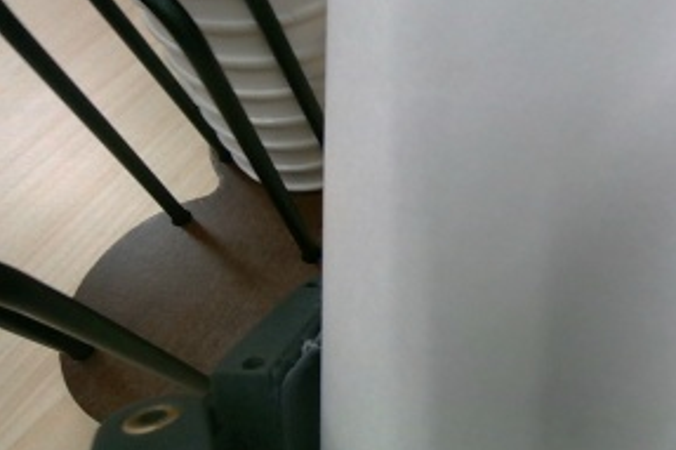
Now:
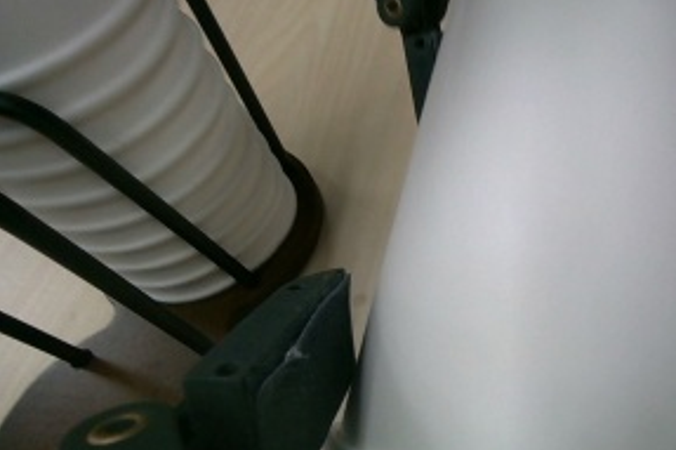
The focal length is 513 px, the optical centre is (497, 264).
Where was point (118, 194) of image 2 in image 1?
[270, 65]
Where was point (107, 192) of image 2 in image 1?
[261, 60]
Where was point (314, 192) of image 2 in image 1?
hidden
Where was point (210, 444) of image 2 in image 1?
on the gripper
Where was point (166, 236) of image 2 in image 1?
[294, 120]
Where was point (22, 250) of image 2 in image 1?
[142, 107]
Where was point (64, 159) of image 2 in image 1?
[238, 17]
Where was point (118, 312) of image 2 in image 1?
[222, 184]
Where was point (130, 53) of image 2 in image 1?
out of view
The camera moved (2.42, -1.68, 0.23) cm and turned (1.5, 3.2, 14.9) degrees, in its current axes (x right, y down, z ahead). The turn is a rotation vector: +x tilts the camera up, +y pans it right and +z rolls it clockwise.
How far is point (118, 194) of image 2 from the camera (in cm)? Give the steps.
In image 1: (270, 65)
Lens distortion: small
Without the rotation = (270, 65) rotated by (-1.5, -3.2, -14.9) degrees = (194, 144)
Shift in x = 194 - 118 = 76 px
Pixels from centre = 194 - 497 = -303 px
Depth = (focal length × move right - pixels from centre × move ahead) / shift = (513 × 2.42 - (-303) × 0.23) / 76 = (1241.46 - (-69.69)) / 76 = 1311.15 / 76 = 17.3 cm
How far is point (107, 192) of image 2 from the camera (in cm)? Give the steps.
In image 1: (261, 60)
Lens distortion: small
Without the rotation = (261, 60) rotated by (-1.5, -3.2, -14.9) degrees = (183, 142)
Shift in x = 183 - 107 = 76 px
Pixels from centre = 183 - 497 = -314 px
Depth = (focal length × move right - pixels from centre × move ahead) / shift = (513 × 2.42 - (-314) × 0.23) / 76 = (1241.46 - (-72.22)) / 76 = 1313.68 / 76 = 17.3 cm
